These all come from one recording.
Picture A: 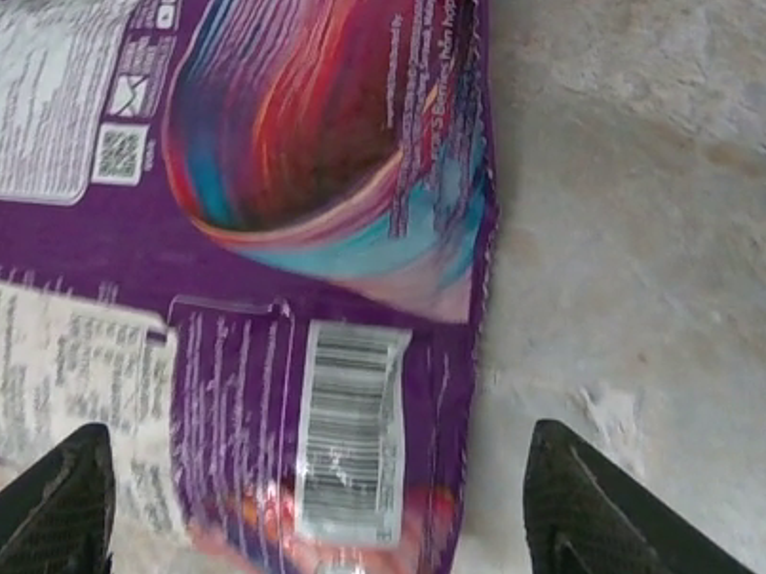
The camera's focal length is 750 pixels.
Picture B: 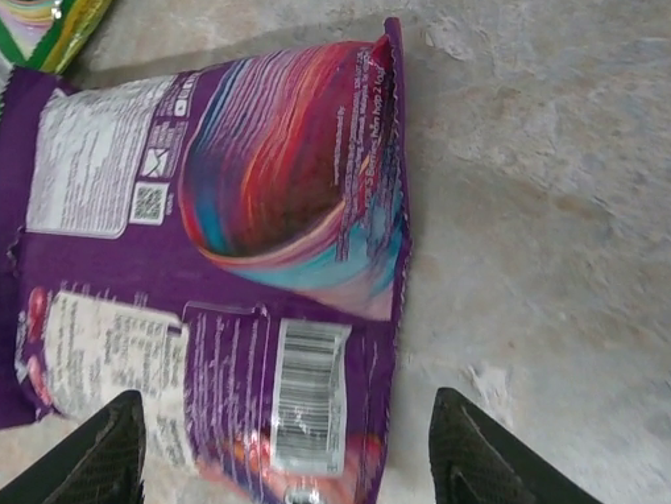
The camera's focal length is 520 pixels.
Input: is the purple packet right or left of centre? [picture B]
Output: left
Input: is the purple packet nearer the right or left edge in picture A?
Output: left
